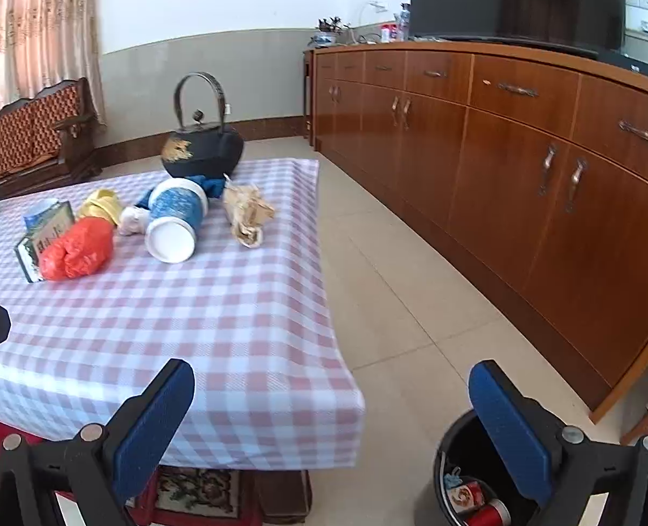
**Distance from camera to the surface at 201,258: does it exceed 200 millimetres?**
Yes.

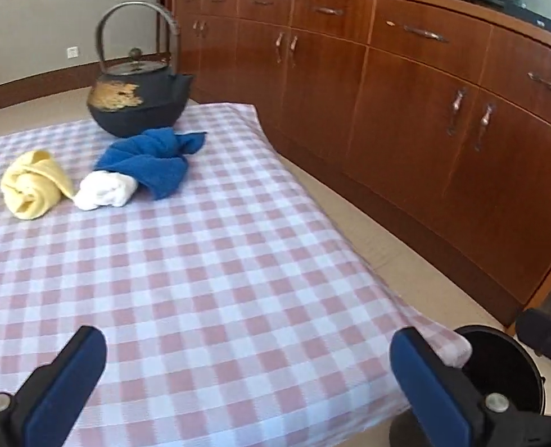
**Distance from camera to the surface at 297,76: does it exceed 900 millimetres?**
Yes.

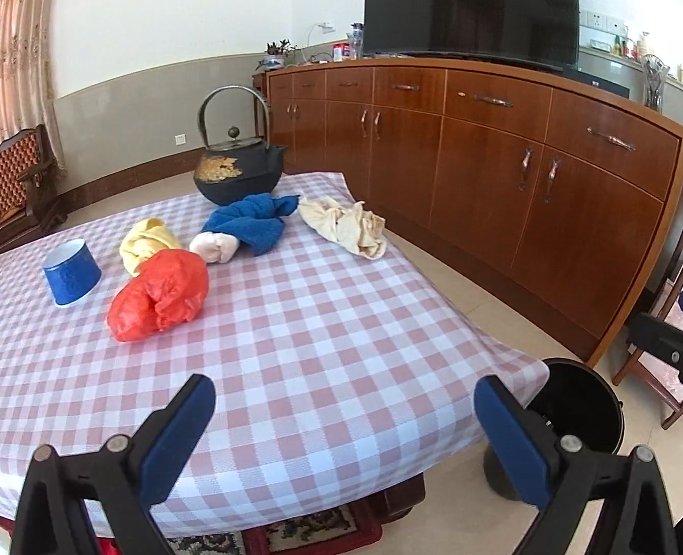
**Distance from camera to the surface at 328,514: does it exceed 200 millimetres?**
Yes.

